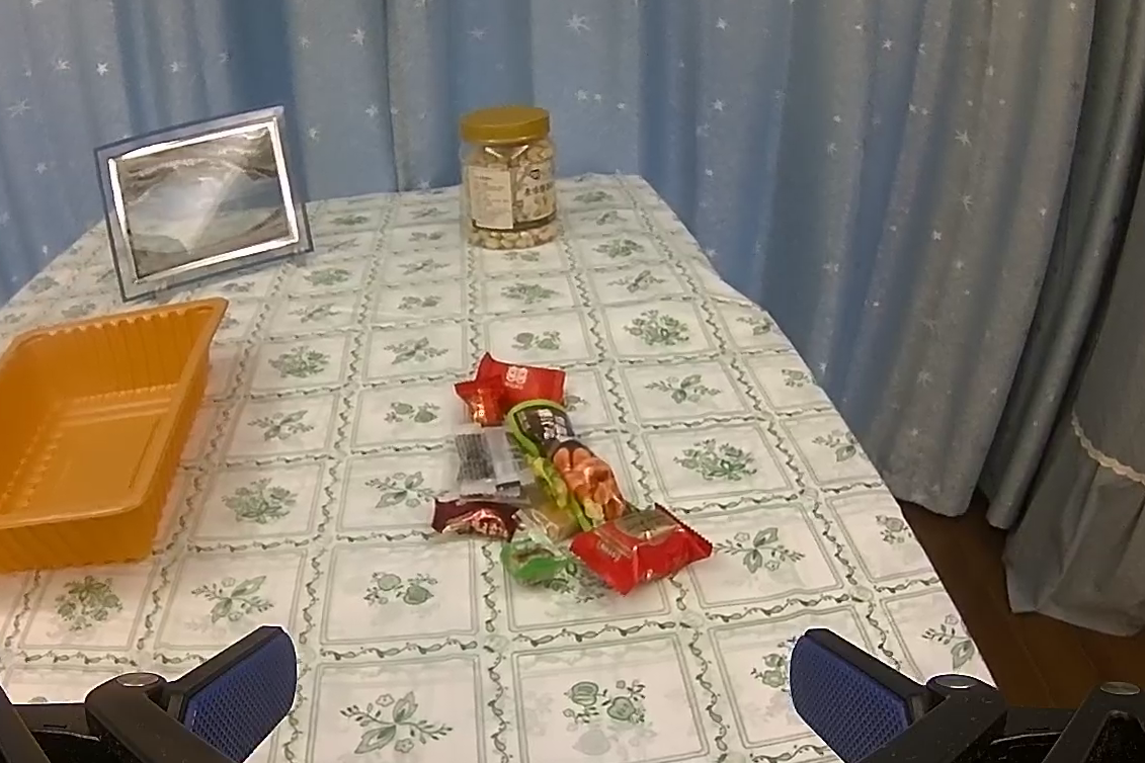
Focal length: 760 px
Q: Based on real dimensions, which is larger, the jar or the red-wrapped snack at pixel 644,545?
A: the jar
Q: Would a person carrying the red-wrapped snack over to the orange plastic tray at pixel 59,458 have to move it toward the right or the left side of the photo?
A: left
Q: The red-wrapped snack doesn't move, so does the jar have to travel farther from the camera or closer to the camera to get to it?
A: closer
